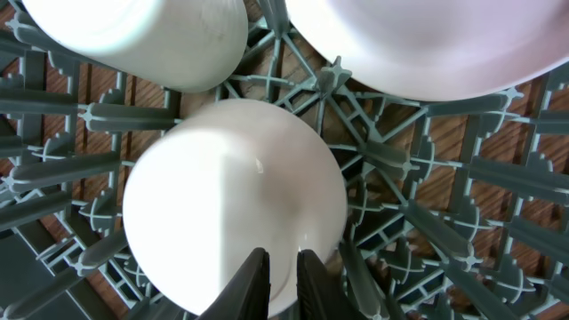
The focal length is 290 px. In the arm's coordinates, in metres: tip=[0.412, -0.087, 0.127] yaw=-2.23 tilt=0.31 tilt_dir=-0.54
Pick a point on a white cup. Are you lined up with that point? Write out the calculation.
White cup: pixel (133, 36)
Going straight down, the gripper lands at: (288, 186)
Gap right in the image ≈ -0.053 m
Gap up in the image ≈ 0.077 m
Image right, in the arm's axes = (cos(yaw), sin(yaw)) = (cos(-2.23), sin(-2.23)) = (-0.612, -0.790)
Image up, in the arm's axes = (-sin(yaw), cos(yaw)) = (0.790, -0.612)
Move = gap right × image right + gap up × image up = -0.053 × (-0.612, -0.790) + 0.077 × (0.790, -0.612) = (0.093, -0.005) m
Goal = tip + move = (0.412, -0.087) + (0.093, -0.005) = (0.505, -0.092) m
Distance to move = √(0.093² + (-0.005)²) = 0.093 m
Lined up (within 0.02 m)? 0.093 ≥ 0.02, so no
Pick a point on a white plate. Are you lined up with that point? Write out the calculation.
White plate: pixel (418, 44)
Going straight down, the gripper lands at: (288, 186)
Gap right in the image ≈ 0.085 m
Gap up in the image ≈ 0.099 m
Image right, in the arm's axes = (cos(yaw), sin(yaw)) = (cos(-2.23), sin(-2.23)) = (-0.612, -0.790)
Image up, in the arm's axes = (-sin(yaw), cos(yaw)) = (0.790, -0.612)
Move = gap right × image right + gap up × image up = 0.085 × (-0.612, -0.790) + 0.099 × (0.790, -0.612) = (0.026, -0.128) m
Goal = tip + move = (0.412, -0.087) + (0.026, -0.128) = (0.438, -0.215) m
Distance to move = √(0.026² + (-0.128)²) = 0.131 m
Lined up (within 0.02 m)? 0.131 ≥ 0.02, so no
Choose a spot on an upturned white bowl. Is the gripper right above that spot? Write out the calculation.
Upturned white bowl: pixel (231, 195)
Going straight down, the gripper lands at: (288, 186)
Gap right in the image ≈ -0.019 m
Gap up in the image ≈ 0.020 m (measured in the arm's xy plane; from this camera angle, the point appears below the landing spot)
Image right, in the arm's axes = (cos(yaw), sin(yaw)) = (cos(-2.23), sin(-2.23)) = (-0.612, -0.790)
Image up, in the arm's axes = (-sin(yaw), cos(yaw)) = (0.790, -0.612)
Move = gap right × image right + gap up × image up = -0.019 × (-0.612, -0.790) + 0.020 × (0.790, -0.612) = (0.027, 0.003) m
Goal = tip + move = (0.412, -0.087) + (0.027, 0.003) = (0.439, -0.084) m
Distance to move = √(0.027² + 0.003²) = 0.027 m
Lined up (within 0.02 m)? 0.027 ≥ 0.02, so no
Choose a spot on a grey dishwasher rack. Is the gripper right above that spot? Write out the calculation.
Grey dishwasher rack: pixel (498, 222)
Going straight down, the gripper lands at: (288, 186)
Gap right in the image ≈ 0.152 m
Gap up in the image ≈ -0.024 m
Image right, in the arm's axes = (cos(yaw), sin(yaw)) = (cos(-2.23), sin(-2.23)) = (-0.612, -0.790)
Image up, in the arm's axes = (-sin(yaw), cos(yaw)) = (0.790, -0.612)
Move = gap right × image right + gap up × image up = 0.152 × (-0.612, -0.790) + (-0.024) × (0.790, -0.612) = (-0.112, -0.105) m
Goal = tip + move = (0.412, -0.087) + (-0.112, -0.105) = (0.300, -0.192) m
Distance to move = √((-0.112)² + (-0.105)²) = 0.154 m
Lined up (within 0.02 m)? 0.154 ≥ 0.02, so no
